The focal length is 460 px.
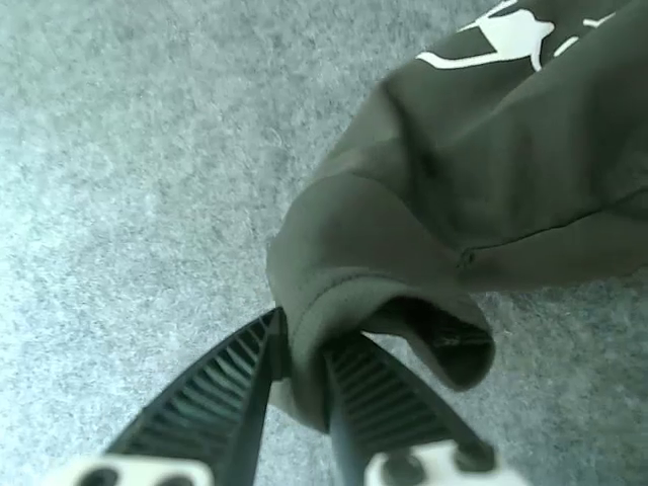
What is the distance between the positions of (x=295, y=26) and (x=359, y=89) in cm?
5.1

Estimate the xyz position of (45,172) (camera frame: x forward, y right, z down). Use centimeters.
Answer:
(28.6, -17.2, -4.4)

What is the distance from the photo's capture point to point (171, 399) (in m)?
0.094

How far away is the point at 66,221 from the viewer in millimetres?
281

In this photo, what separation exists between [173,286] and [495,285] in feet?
0.566

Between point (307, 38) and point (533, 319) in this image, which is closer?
point (533, 319)

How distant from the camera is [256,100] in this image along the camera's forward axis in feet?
0.825

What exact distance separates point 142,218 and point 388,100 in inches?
6.26

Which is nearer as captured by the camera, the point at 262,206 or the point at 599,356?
the point at 599,356

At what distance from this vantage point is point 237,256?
25.2cm

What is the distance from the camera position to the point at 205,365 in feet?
0.346

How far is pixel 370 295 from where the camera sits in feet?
0.382

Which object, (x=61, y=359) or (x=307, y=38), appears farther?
(x=61, y=359)

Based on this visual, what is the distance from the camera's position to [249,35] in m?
0.253

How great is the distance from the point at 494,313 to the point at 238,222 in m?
0.140

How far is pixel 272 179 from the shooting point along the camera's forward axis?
0.248 meters

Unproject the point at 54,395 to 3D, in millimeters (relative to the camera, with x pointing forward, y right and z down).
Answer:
(279, -163, 92)

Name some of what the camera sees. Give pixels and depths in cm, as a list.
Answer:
- dark shirt [476,182]: 18.1 cm
